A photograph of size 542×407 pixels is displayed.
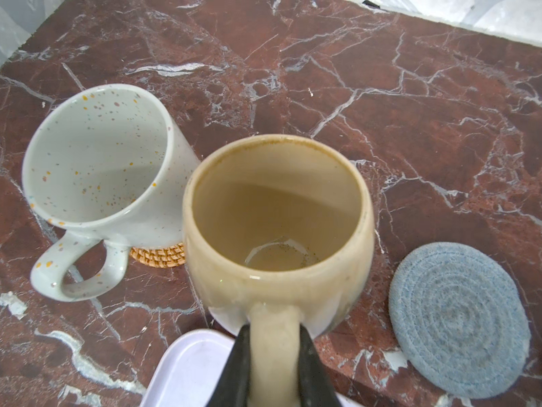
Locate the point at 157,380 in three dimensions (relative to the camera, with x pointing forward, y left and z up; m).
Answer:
(0.173, 0.087, -0.126)

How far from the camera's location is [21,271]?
21.6cm

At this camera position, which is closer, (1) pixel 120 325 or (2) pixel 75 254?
(2) pixel 75 254

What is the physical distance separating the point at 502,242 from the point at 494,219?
0.02 m

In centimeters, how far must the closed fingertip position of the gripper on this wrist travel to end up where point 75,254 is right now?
11.7

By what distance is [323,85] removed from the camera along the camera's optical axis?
0.27 metres

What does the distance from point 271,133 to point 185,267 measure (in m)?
0.16

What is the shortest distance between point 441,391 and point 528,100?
29.4cm

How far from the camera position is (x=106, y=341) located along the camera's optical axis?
0.19 metres

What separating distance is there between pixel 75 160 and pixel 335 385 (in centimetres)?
24.9

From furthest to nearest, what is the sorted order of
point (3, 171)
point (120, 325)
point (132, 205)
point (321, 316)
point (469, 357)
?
point (3, 171) > point (120, 325) > point (469, 357) > point (132, 205) > point (321, 316)

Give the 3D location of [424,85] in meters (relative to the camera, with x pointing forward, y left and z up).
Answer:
(0.265, -0.177, 0.126)

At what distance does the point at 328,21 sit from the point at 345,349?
1.168 ft

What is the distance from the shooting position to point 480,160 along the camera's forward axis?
233 mm

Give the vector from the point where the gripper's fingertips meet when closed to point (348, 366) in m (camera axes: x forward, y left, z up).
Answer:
(0.088, -0.063, -0.070)

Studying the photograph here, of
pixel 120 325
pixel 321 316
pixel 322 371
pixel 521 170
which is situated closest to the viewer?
pixel 322 371

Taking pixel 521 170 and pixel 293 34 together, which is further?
pixel 293 34

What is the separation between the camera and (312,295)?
0.09m

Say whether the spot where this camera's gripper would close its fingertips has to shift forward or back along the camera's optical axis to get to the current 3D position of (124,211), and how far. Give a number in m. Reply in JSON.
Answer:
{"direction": "forward", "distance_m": 0.029}

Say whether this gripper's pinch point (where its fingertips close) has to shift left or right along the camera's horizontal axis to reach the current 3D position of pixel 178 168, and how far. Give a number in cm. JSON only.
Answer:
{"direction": "left", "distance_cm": 5.5}

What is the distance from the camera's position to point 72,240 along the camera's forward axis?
132 mm

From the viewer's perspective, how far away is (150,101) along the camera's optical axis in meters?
0.14

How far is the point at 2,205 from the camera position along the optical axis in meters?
0.24

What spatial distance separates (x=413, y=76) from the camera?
0.27 meters

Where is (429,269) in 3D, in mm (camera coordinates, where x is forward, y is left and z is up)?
(196, -135, -53)

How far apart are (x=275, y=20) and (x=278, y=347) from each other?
14.18 inches

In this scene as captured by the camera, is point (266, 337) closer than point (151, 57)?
Yes
